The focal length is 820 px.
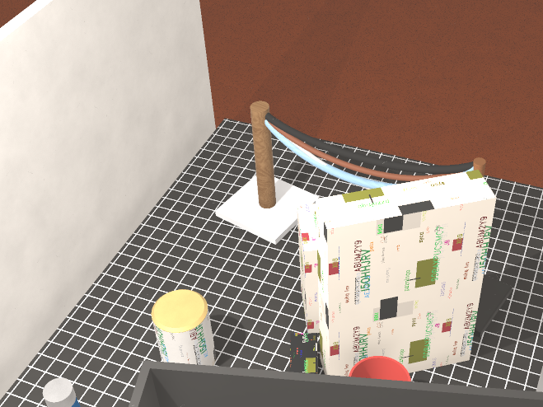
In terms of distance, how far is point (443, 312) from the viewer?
103.8 centimetres

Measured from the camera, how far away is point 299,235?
1.131m

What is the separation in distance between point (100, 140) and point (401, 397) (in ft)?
2.024

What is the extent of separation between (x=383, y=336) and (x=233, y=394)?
0.716 ft

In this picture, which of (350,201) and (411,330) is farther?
(411,330)

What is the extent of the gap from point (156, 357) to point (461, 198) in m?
0.496

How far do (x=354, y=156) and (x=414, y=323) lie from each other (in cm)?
25.9

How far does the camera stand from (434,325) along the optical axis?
41.35 inches

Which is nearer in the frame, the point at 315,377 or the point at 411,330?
the point at 315,377

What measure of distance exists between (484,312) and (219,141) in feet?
1.975

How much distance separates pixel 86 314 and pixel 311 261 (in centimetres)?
37.2

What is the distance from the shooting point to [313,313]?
114.1cm

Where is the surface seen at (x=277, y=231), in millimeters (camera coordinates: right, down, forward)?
(9, 44, 1311)

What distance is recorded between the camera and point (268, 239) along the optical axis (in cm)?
131.1

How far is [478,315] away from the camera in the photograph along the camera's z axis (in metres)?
1.157

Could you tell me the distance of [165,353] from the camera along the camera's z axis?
3.580 feet

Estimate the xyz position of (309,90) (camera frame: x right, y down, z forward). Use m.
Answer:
(0.129, -0.385, 2.787)

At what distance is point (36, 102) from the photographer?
1090 millimetres

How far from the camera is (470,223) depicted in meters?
0.940

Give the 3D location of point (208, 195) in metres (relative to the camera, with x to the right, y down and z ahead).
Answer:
(-0.107, -0.013, 1.408)
